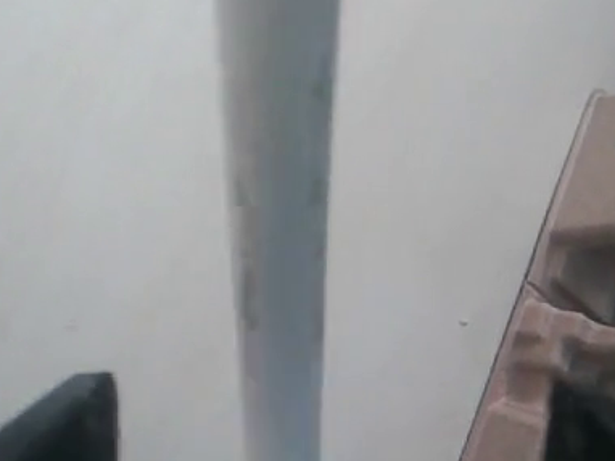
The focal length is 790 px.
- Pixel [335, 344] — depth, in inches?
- 11.9 inches
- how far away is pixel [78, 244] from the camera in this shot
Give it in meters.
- 0.250 meters
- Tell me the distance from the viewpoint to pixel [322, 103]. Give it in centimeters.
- 30.1 centimeters
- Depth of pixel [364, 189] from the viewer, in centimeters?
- 31.4 centimeters
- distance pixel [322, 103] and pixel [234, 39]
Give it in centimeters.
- 4.2 centimeters
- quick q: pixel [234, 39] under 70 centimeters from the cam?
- yep
